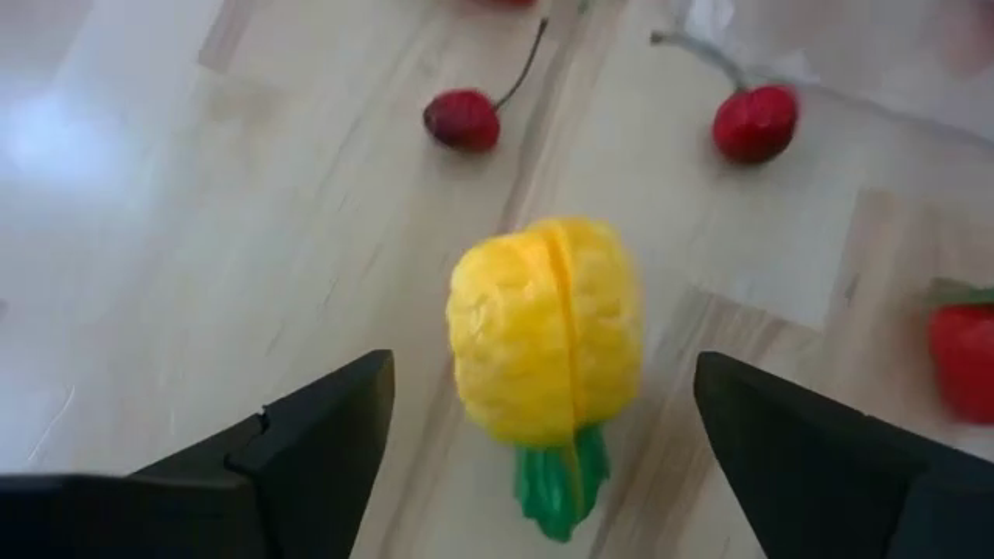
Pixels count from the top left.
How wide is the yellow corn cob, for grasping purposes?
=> 4.4 centimeters.
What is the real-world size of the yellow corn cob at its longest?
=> 7.7 centimeters.
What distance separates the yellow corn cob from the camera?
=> 11.1 centimeters.
